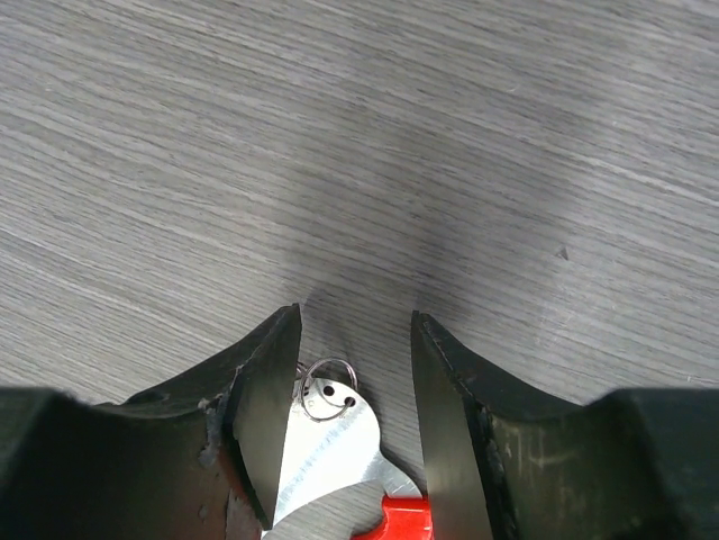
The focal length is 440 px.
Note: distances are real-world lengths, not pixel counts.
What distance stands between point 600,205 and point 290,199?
10.0cm

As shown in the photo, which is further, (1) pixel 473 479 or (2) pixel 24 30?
(2) pixel 24 30

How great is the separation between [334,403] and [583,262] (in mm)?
98

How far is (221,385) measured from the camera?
0.08m

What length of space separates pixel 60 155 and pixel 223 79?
71 mm

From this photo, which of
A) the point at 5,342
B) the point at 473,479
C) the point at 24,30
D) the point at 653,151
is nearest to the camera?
the point at 473,479

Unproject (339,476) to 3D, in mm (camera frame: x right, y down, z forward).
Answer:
(-8, 80, 170)

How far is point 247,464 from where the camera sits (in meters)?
0.08

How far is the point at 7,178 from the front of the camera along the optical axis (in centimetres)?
16.8

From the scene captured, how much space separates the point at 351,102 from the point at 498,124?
0.05 metres

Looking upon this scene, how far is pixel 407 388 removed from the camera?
0.16 m

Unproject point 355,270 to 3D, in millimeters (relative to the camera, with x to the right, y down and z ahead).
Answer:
(-2, 0, 152)

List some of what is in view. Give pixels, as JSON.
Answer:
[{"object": "keyring", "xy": [333, 433]}]

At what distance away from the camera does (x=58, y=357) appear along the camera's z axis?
0.18 meters

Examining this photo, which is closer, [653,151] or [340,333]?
[653,151]

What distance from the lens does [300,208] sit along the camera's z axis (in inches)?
5.95

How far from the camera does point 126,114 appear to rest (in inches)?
6.09

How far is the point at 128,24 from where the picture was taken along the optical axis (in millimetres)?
148
